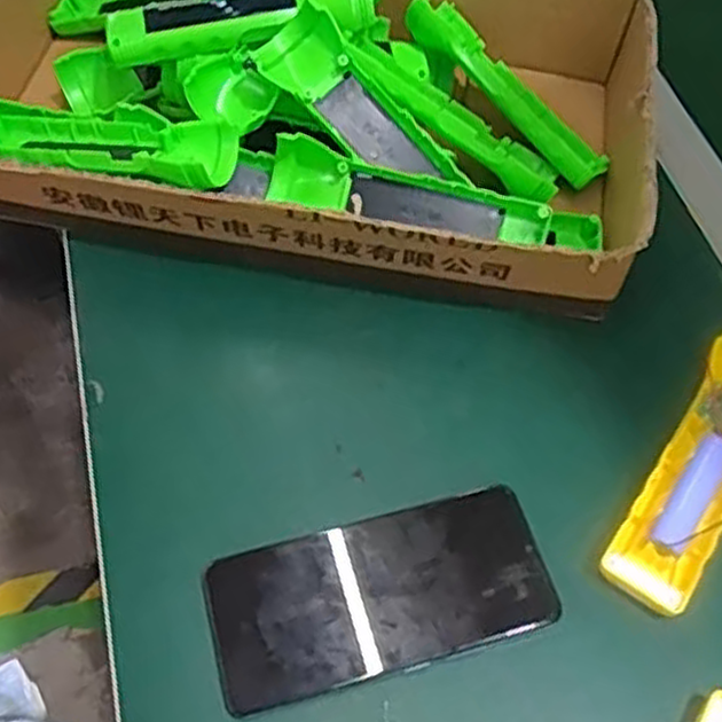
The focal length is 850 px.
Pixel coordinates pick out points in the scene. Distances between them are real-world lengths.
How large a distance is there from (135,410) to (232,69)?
0.715ft

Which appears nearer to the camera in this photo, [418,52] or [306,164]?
[306,164]

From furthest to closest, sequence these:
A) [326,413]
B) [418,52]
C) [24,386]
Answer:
[24,386] > [418,52] > [326,413]

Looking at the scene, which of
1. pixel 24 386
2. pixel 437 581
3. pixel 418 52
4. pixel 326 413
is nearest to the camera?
pixel 437 581

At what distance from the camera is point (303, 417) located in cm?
47.7

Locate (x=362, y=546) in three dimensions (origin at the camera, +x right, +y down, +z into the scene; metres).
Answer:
(0.001, 0.092, 0.431)

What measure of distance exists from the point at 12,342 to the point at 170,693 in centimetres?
101.9

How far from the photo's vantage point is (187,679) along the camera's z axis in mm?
401

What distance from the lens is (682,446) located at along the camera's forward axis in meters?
0.456

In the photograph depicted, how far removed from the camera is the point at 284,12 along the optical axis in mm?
513

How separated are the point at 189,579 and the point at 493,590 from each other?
0.148 meters

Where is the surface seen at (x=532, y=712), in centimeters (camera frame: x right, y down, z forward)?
(7.9, 16.1, 40.1)

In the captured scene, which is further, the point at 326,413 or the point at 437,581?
the point at 326,413

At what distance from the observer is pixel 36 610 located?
3.619 ft

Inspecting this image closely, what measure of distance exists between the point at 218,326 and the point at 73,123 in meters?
0.150

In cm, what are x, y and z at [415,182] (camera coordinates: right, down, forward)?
(3.2, -10.4, 49.4)

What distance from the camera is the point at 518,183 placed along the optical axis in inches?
20.27

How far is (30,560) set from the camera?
1.148 m

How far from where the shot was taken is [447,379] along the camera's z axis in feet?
1.624

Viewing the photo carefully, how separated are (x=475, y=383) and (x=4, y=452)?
3.017 feet

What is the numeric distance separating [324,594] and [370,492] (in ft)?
0.202

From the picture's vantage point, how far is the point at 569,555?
44.0cm
